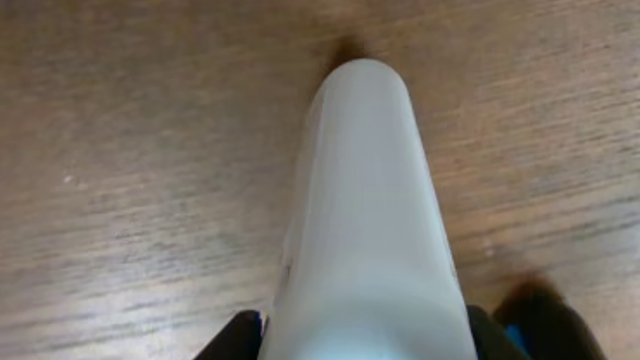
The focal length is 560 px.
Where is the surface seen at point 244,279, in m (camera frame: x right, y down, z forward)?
(-0.024, 0.032, 0.188)

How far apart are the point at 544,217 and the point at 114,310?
14.4 centimetres

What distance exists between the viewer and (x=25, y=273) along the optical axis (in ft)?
0.622

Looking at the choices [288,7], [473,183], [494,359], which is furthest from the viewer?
[473,183]

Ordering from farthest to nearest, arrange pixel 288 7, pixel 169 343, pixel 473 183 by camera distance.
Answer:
pixel 169 343 > pixel 473 183 > pixel 288 7

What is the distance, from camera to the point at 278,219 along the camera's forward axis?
17.6cm

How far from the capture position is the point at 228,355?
0.079 metres

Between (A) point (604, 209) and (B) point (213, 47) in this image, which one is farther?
(A) point (604, 209)

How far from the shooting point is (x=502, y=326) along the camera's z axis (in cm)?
19.1

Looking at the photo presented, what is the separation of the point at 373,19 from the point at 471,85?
0.109ft

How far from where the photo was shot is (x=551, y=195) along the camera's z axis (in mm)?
168

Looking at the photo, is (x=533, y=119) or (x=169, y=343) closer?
(x=533, y=119)

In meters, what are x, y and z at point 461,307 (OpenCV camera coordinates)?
(0.020, 0.018, 0.078)

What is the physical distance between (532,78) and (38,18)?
0.132 metres

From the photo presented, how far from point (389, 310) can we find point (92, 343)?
0.541 ft

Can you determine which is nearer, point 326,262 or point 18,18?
point 326,262

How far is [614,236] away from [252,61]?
0.126 meters

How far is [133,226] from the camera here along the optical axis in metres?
0.179

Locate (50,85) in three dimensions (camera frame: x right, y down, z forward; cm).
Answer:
(-7.3, -2.6, 15.6)

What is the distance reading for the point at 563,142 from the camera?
0.158 m

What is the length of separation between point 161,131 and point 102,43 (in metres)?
0.028

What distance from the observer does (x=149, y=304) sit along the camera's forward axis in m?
0.194

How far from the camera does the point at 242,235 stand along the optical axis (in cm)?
17.9
